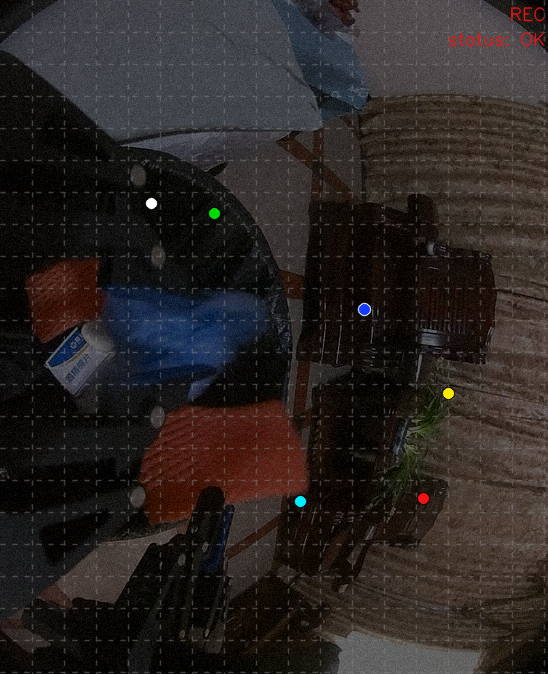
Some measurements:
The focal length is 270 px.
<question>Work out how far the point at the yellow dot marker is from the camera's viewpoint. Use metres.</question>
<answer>1.47</answer>
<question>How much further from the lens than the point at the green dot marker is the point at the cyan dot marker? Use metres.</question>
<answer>1.15</answer>
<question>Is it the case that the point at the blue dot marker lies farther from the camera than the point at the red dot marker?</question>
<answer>No</answer>
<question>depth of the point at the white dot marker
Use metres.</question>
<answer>0.20</answer>
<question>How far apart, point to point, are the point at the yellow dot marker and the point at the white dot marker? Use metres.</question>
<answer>1.85</answer>
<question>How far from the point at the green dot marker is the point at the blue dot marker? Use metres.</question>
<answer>0.99</answer>
